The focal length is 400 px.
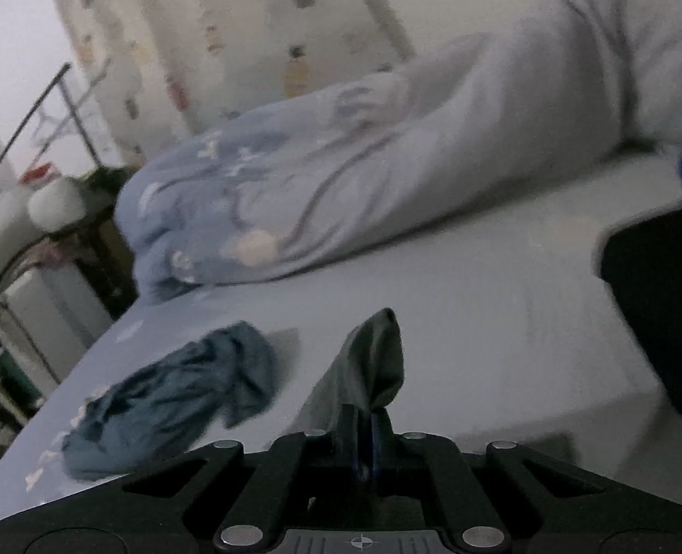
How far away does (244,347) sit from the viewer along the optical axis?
0.48m

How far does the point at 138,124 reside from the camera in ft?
4.60

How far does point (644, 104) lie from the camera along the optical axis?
50.6cm

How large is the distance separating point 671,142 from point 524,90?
301 mm

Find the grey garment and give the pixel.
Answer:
(368,367)

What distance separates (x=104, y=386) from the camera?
2.253 feet

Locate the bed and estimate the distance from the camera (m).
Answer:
[478, 301], 0.426 m

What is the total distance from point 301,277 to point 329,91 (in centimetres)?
42.7

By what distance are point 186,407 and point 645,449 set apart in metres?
0.46

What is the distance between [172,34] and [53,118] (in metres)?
0.71

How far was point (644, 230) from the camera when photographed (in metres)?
0.22

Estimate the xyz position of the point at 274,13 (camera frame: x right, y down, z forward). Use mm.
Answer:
(-210, -808, 1068)

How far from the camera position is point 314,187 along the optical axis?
26.52 inches

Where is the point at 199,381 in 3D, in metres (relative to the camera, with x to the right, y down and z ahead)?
(-0.175, 0.126, 0.478)

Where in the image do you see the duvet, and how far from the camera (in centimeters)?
(423,170), 56.8 centimeters

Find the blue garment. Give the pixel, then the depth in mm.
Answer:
[171,394], 470 mm

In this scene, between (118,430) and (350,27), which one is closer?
(118,430)

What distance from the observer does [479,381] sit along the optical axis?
1.070 ft

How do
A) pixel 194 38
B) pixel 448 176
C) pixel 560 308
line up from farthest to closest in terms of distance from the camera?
pixel 194 38 > pixel 448 176 > pixel 560 308

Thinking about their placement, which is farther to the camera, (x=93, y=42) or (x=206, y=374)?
(x=93, y=42)

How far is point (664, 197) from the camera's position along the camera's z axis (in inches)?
16.91
